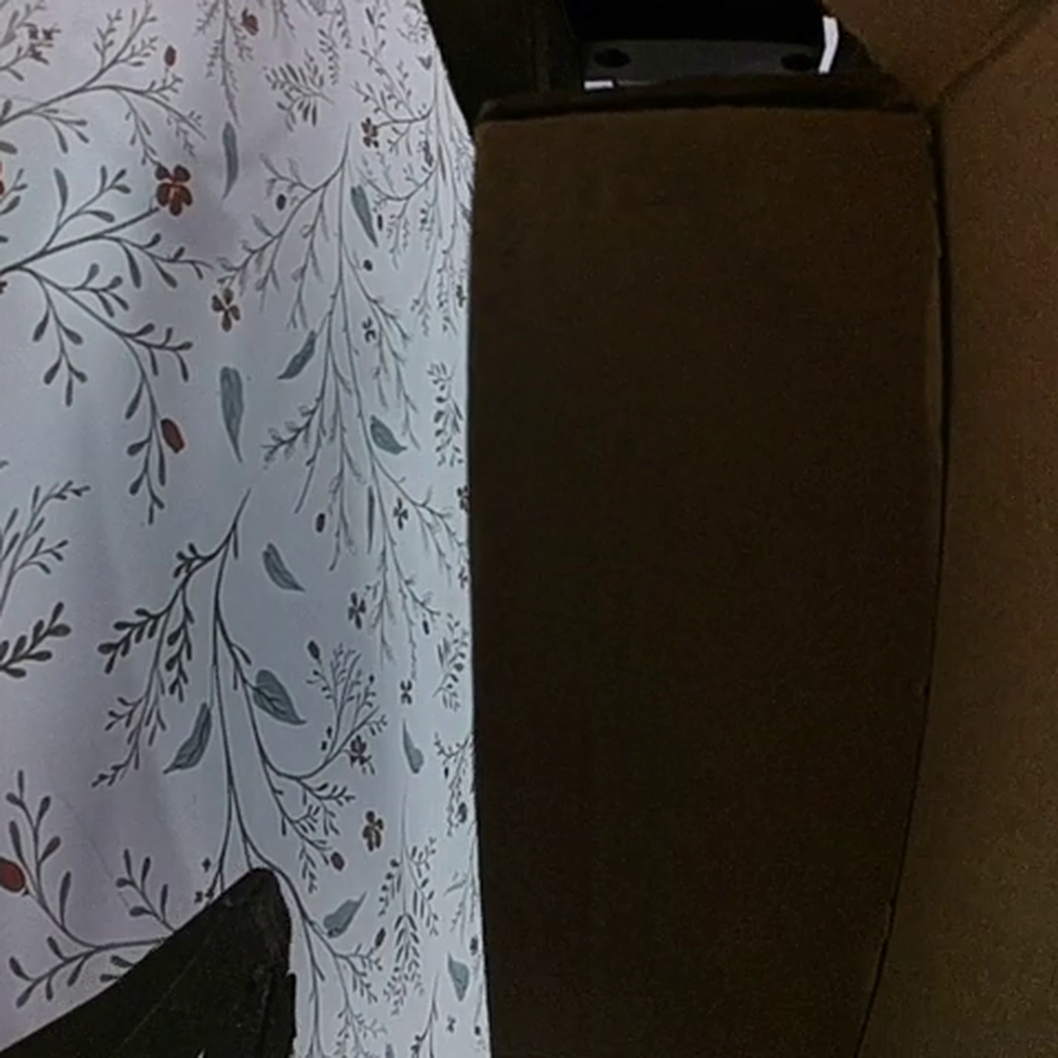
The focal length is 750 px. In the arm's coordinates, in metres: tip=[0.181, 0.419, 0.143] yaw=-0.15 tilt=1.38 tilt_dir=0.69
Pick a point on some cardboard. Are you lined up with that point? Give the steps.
Cardboard: pixel (915, 732)
Where the gripper would land if lowered straight down: (4, 830)
Error right in the image ~ -0.021 m (measured parallel to the ground, though from here the point appears right of the landing spot)
Error up in the image ~ 0.019 m
Image right, in the arm's axes = (cos(yaw), sin(yaw)) = (cos(-0.15), sin(-0.15)) = (0.989, -0.149)
Image up, in the arm's axes = (-sin(yaw), cos(yaw)) = (0.149, 0.989)
Move = error right * image right + error up * image up = -0.021 * (0.989, -0.149) + 0.019 * (0.149, 0.989) = (-0.018, 0.022) m
Target = tip + move = (0.181, 0.419) + (-0.018, 0.022) = (0.163, 0.441) m
Distance to move = sqrt((-0.018)**2 + 0.022**2) = 0.028 m
Lined up (within 0.02 m)? 0.028 >= 0.02, so no
